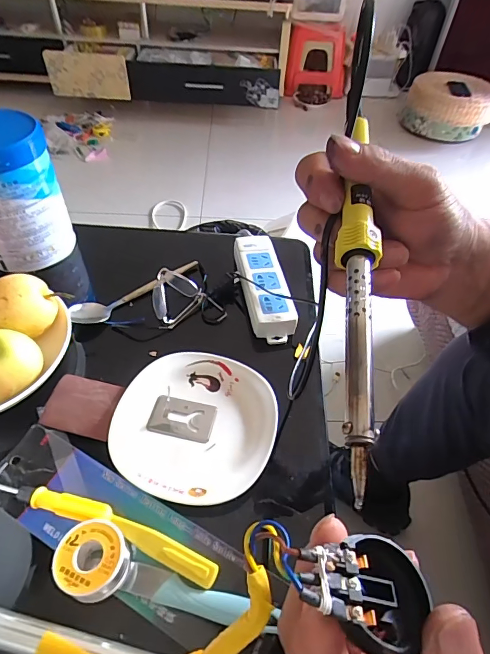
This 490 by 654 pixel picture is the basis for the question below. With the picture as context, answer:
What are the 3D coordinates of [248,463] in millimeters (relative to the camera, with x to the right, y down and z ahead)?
(3, 133, 392)

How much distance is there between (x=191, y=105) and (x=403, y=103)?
1210 mm

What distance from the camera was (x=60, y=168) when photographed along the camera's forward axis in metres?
1.505

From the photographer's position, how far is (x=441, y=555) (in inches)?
31.27

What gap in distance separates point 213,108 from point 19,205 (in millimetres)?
1522

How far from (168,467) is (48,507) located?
0.350 feet

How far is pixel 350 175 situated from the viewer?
219 mm

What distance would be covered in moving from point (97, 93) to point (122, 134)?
164 mm

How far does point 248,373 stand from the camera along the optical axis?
45.2 cm

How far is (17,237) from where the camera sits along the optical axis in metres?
0.516

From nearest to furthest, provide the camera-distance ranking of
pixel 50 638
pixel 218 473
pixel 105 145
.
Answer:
pixel 50 638 → pixel 218 473 → pixel 105 145

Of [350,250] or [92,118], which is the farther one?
[92,118]

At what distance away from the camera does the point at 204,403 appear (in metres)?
0.439

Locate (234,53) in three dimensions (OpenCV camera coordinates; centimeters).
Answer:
(-4.6, -118.7, 175.5)

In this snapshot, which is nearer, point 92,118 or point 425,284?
point 425,284

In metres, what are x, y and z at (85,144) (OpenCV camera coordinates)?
(-0.601, -0.688, 1.523)

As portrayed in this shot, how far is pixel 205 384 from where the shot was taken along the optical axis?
45.6 cm

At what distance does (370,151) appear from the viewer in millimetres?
215

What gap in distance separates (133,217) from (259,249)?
0.885 meters

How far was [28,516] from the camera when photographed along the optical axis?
0.359 meters

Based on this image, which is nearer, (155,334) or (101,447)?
(101,447)

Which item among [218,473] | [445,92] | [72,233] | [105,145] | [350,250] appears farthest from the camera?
[445,92]

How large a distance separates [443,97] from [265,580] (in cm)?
215.4
